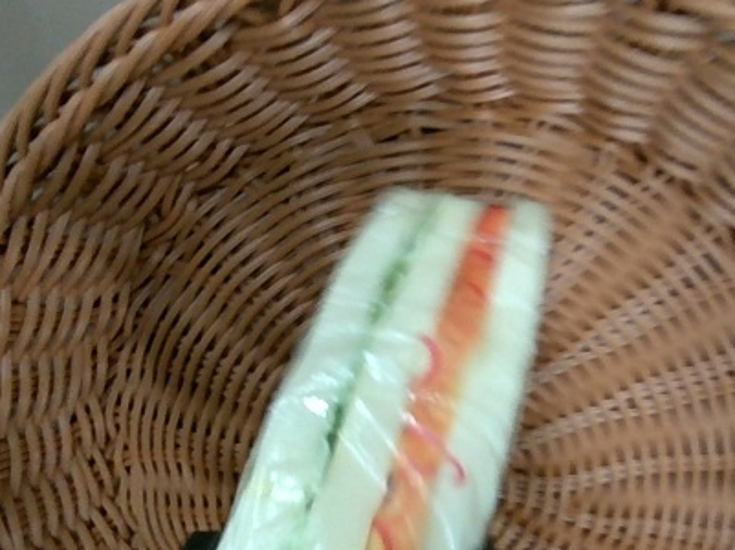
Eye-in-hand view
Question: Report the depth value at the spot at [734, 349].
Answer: Roughly 0.20 m from the viewpoint.

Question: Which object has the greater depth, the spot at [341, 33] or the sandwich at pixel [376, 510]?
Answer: The spot at [341, 33] is deeper.

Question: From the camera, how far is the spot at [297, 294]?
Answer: 0.22 m or so.

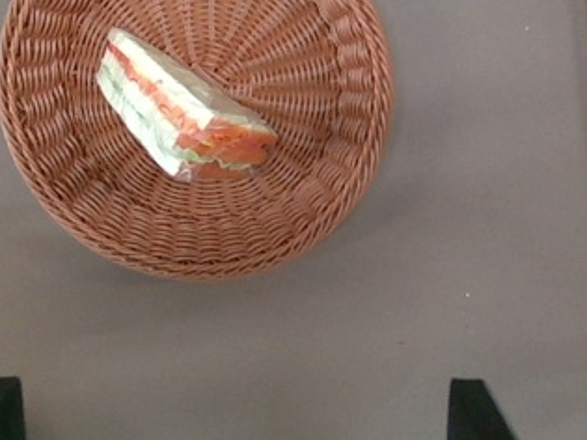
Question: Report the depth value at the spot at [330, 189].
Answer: Roughly 0.57 m from the viewpoint.

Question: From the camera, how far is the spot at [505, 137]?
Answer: 0.60 m or so.

